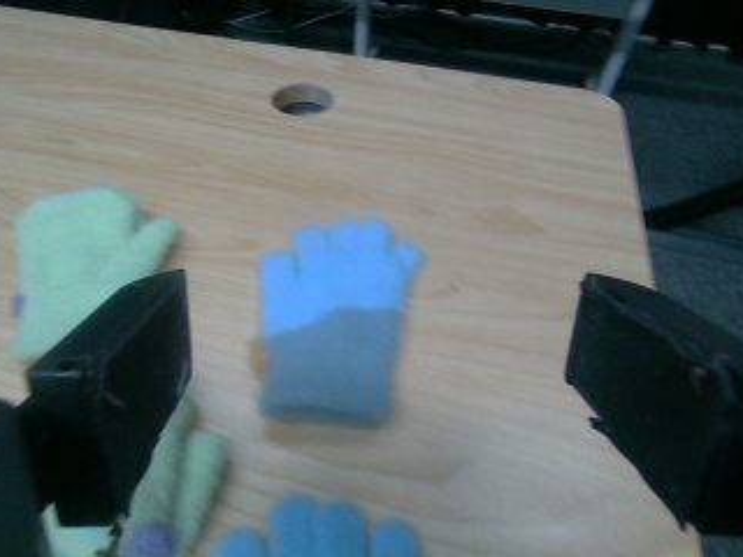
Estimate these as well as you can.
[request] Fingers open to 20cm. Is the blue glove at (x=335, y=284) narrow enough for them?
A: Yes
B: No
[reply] A
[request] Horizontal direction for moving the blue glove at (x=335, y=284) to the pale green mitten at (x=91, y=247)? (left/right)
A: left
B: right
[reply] A
